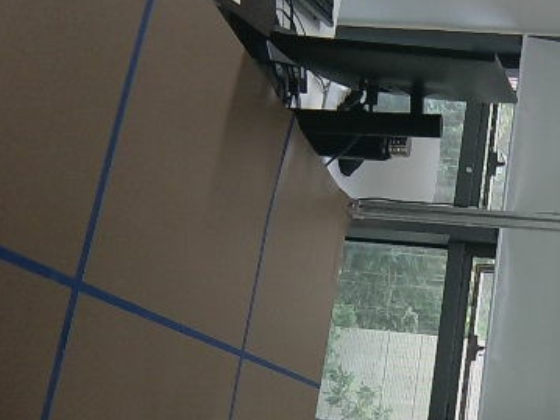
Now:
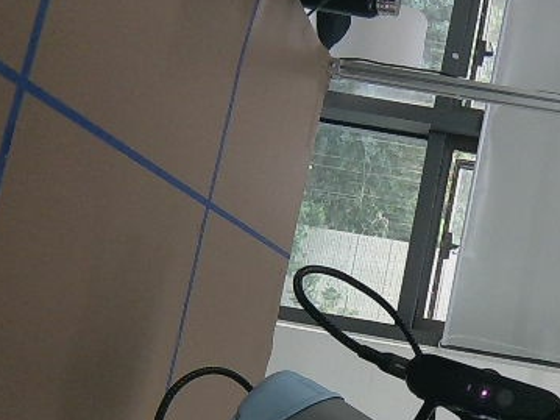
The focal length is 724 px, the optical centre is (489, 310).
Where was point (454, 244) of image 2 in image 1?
[480, 345]
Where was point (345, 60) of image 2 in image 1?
[363, 200]
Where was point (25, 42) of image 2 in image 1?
[80, 250]
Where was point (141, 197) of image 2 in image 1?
[181, 361]
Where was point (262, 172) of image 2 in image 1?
[291, 314]
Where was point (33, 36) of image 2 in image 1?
[86, 243]
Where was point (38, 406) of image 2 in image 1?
out of view
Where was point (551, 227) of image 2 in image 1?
out of view
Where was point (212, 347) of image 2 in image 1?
out of view
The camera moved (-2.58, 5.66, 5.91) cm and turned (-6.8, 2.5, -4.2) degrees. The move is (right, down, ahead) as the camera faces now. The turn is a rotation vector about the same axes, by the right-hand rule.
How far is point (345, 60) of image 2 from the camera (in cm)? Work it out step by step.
Same point in image 1: (363, 200)
Lens distortion: small
With the camera's turn undone = (363, 200) rotated by (6.8, -2.5, 4.2) degrees = (338, 98)
Shift in y = 98 - 60 = 38 px
Pixels from centre = 98 - 310 = -212 px
Depth = (focal length × move down - pixels from centre × move ahead) / shift = (724 × 5.66 - (-212) × 5.91) / 38 = (4097.84 - (-1252.92)) / 38 = 5350.76 / 38 = 140.8 cm
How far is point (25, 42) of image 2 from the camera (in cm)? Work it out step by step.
Same point in image 1: (80, 250)
Lens distortion: small
With the camera's turn undone = (80, 250) rotated by (6.8, -2.5, 4.2) degrees = (38, 127)
Shift in y = 127 - 42 = 85 px
Pixels from centre = 127 - 310 = -183 px
Depth = (focal length × move down - pixels from centre × move ahead) / shift = (724 × 5.66 - (-183) × 5.91) / 85 = (4097.84 - (-1081.53)) / 85 = 5179.37 / 85 = 60.9 cm
